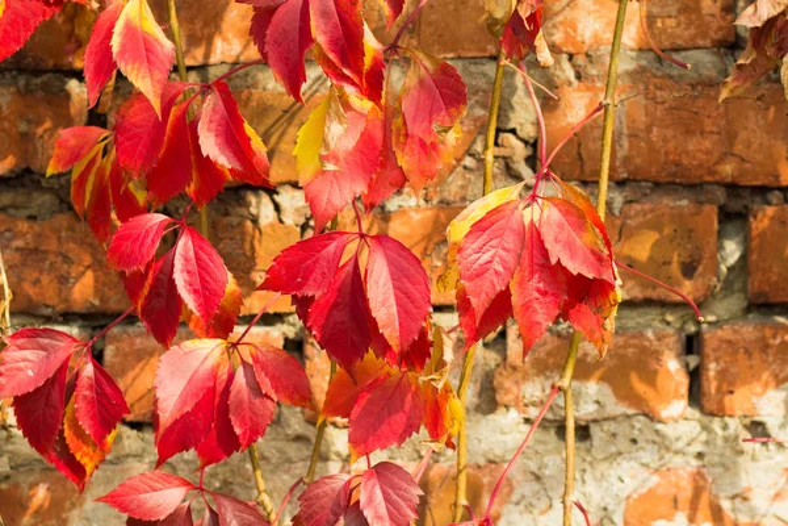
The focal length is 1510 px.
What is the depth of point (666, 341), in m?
1.415
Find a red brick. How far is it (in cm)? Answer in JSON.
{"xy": [600, 382], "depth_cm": 141.6}
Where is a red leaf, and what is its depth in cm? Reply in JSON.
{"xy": [427, 117], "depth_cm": 122.4}
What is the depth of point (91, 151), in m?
1.345
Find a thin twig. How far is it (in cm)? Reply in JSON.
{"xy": [522, 449], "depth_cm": 131.7}
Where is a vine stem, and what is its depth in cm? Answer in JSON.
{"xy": [318, 438], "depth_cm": 135.9}
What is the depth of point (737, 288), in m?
1.421
